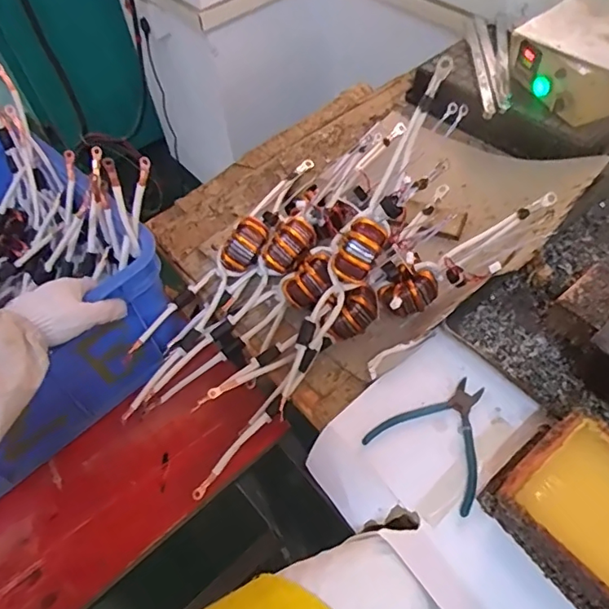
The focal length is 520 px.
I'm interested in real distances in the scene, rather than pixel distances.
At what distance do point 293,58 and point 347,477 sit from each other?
46.58 inches

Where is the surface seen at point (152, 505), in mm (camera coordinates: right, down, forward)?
(-184, 244, 626)

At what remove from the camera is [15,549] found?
602mm

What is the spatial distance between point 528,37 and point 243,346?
2.124 ft

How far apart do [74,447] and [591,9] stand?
3.305ft

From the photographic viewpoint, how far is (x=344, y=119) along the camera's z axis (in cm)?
95.2

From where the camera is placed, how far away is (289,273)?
0.703 metres

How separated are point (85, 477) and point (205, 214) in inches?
16.89

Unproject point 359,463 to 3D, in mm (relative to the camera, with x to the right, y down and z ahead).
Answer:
(61, 174, 564)

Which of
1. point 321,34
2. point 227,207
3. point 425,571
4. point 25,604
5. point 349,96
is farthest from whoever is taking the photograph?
point 321,34

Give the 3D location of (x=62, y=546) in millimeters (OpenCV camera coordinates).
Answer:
(-283, 283, 605)

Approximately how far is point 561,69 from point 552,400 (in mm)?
522

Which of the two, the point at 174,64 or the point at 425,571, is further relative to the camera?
the point at 174,64

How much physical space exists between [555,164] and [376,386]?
459 mm

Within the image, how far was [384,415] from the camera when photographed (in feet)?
1.916

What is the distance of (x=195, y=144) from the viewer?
1.590m

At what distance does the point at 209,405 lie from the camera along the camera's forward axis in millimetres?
683

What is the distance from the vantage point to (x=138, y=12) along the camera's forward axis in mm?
1411

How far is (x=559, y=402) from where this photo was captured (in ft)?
1.884

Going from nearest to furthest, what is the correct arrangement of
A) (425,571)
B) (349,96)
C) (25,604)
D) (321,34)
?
(425,571) < (25,604) < (349,96) < (321,34)

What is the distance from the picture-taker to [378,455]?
0.562 m

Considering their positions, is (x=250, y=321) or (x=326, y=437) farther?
(x=250, y=321)

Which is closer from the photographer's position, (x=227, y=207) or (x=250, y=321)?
(x=250, y=321)
